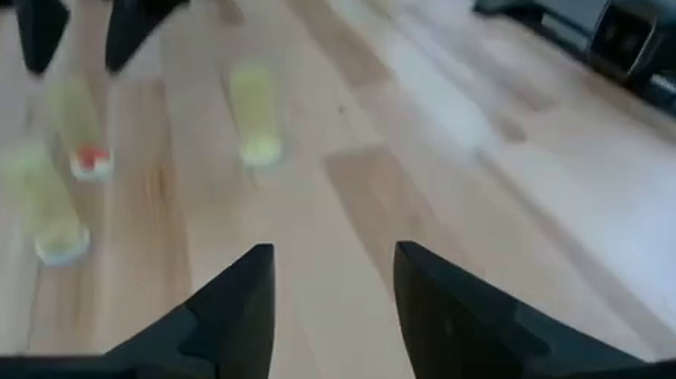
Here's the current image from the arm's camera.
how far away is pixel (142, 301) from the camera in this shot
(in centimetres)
22.4 cm
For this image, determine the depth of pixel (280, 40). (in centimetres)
44.0 cm
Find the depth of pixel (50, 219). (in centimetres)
23.2 cm
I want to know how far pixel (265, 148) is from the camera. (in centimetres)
29.6 cm
